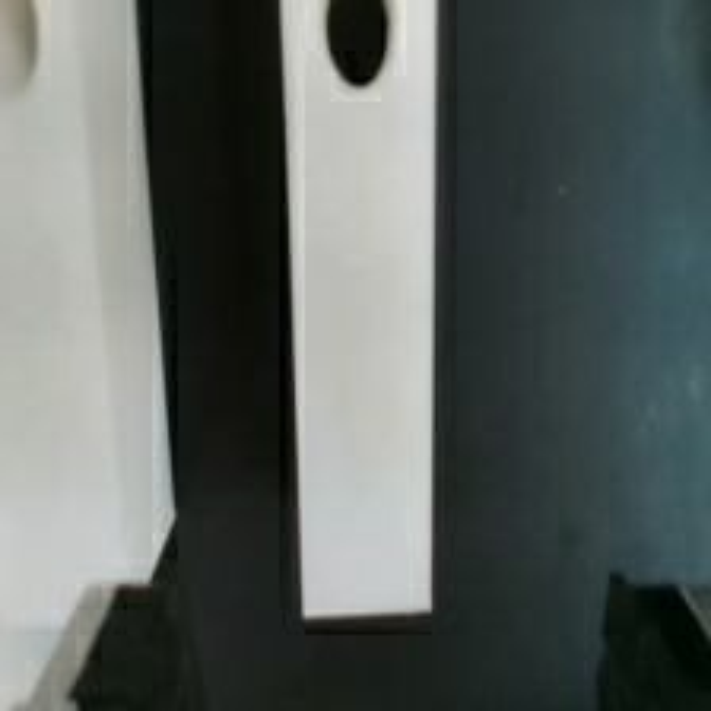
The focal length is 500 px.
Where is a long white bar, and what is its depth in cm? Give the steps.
Location: (357, 318)
Endpoints: (293, 312), (433, 312)
Apparent size = 433 − 293 = 140 px
Actual size ≈ 3.0 cm
Distance from the camera = focal length × actual size ÷ apparent size = 500 × 3.0 ÷ 140 = 10.7 cm
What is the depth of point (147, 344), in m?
0.132
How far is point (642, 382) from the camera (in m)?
0.145
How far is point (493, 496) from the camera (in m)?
0.149
